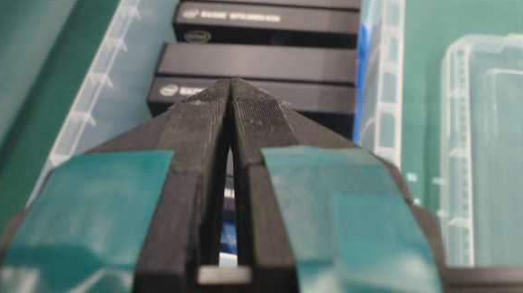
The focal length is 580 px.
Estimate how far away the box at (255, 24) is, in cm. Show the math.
True span ≈ 14.3 cm
Edge pixels: (174, 21), (357, 28)
Span in pixels = sqrt((357 - 174)^2 + (28 - 21)^2) = 183 px
Distance = focal length * true span / span in pixels = 580 * 14.3 / 183 = 45.3 cm
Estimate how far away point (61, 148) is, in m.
0.345
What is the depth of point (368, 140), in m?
0.353
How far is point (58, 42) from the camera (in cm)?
62.9
